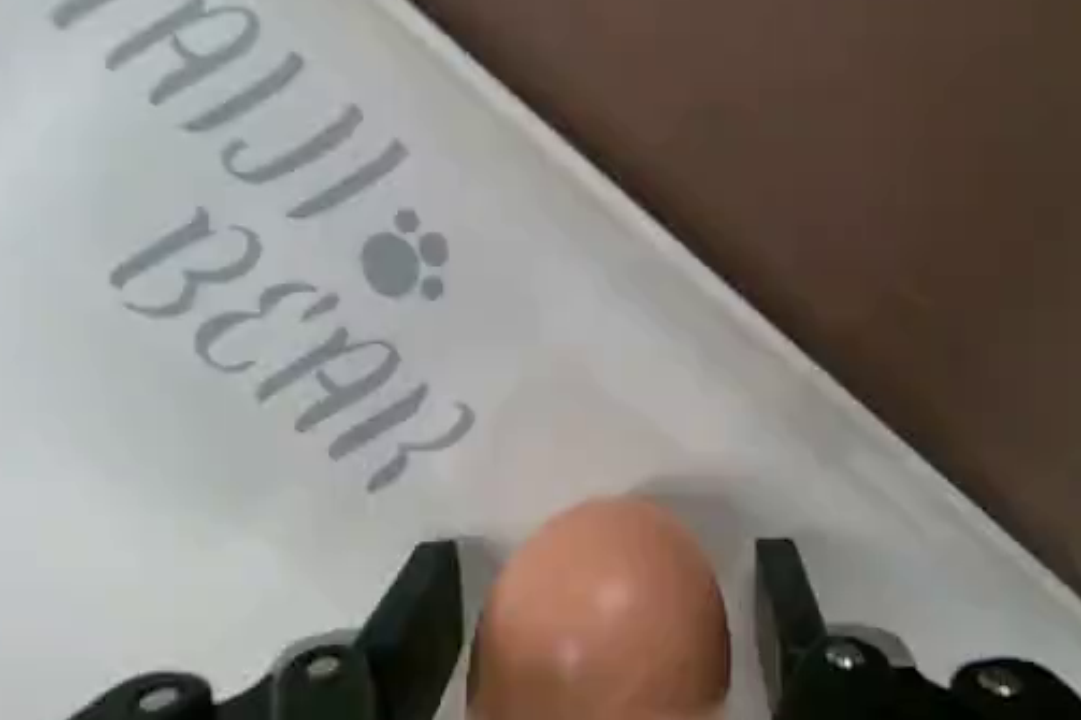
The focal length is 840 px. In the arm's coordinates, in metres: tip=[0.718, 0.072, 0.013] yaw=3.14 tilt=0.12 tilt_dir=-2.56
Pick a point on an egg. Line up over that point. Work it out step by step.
Egg: at (600, 628)
Going straight down, the gripper lands at: (612, 570)
Error right in the image ≈ -0.003 m
Error up in the image ≈ 0.003 m
Image right, in the arm's axes = (cos(yaw), sin(yaw)) = (cos(3.14), sin(3.14)) = (-1.000, 0.002)
Image up, in the arm's axes = (-sin(yaw), cos(yaw)) = (-0.002, -1.000)
Move = error right * image right + error up * image up = -0.003 * (-1.000, 0.002) + 0.003 * (-0.002, -1.000) = (0.003, -0.003) m
Target = tip + move = (0.718, 0.072) + (0.003, -0.003) = (0.721, 0.069) m
Length of the move = sqrt(0.003^2 + (-0.003)^2) = 0.004 m
Lined up already (within 0.02 m)? 0.004 < 0.02, so yes
